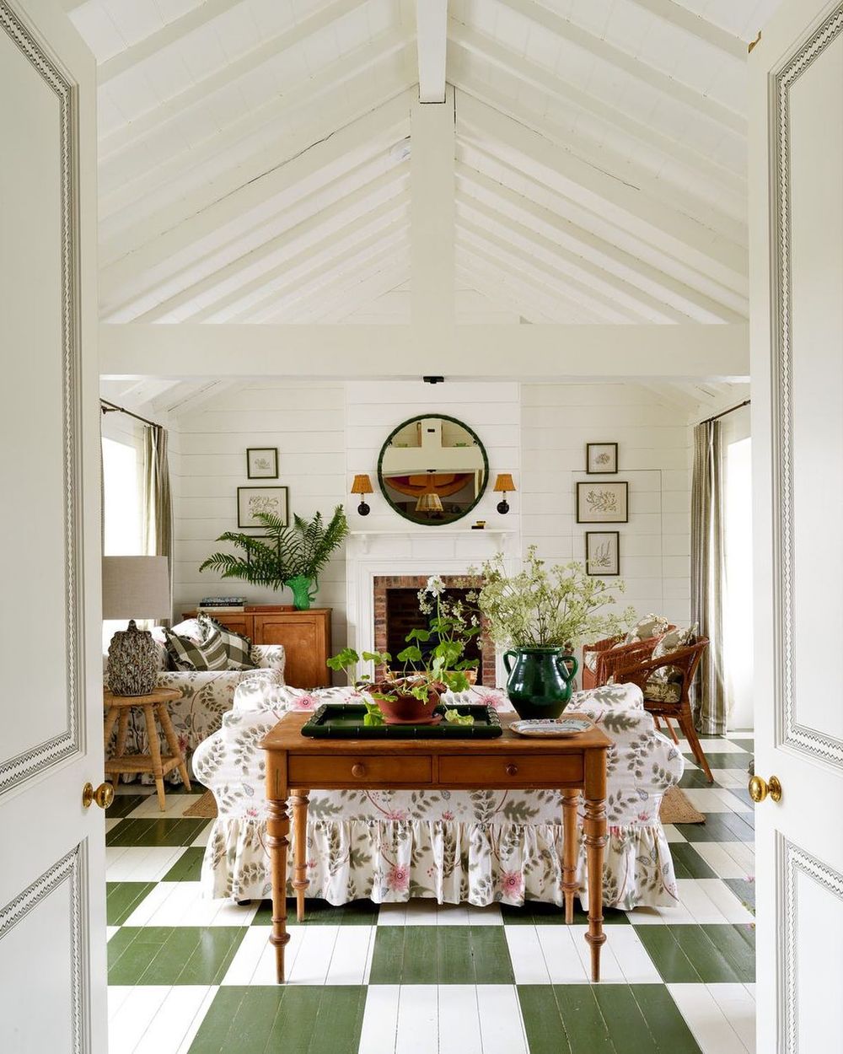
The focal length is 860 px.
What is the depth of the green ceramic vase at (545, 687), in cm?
302.1
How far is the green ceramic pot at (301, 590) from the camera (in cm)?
752.0
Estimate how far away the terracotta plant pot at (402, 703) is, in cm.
290.2
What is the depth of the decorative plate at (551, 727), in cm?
289.5
